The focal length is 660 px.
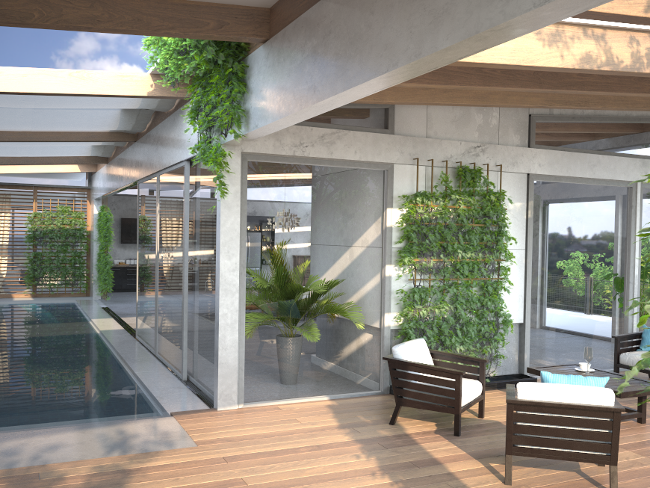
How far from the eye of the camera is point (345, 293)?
741cm

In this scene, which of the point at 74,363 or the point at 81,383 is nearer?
the point at 81,383

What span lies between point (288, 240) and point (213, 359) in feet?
5.11

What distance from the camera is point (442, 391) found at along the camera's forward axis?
6.07 metres

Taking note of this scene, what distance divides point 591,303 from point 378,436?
4.45 metres

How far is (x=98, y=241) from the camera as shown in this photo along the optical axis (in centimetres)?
1710

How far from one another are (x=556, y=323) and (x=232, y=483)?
547 centimetres

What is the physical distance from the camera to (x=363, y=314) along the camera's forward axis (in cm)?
750

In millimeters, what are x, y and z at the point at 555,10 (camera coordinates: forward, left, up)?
(2633, -915, 928)

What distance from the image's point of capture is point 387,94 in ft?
22.8

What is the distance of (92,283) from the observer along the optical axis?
726 inches

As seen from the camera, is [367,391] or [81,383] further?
[81,383]

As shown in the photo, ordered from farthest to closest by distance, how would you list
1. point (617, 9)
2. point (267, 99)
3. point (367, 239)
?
point (367, 239) → point (267, 99) → point (617, 9)

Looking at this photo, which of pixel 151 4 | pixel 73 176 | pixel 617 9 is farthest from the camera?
pixel 73 176

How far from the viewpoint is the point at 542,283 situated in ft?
28.2

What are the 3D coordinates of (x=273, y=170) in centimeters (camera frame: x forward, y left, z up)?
(702, 55, 78)

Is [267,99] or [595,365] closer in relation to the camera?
[267,99]

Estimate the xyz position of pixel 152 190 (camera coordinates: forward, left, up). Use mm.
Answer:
(10297, 2677, 832)

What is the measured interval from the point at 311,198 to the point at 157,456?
3.15 m

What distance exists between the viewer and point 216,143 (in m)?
6.87

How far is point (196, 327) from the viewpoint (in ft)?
26.1

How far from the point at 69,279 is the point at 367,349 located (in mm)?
13496

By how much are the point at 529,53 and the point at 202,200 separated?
13.2ft
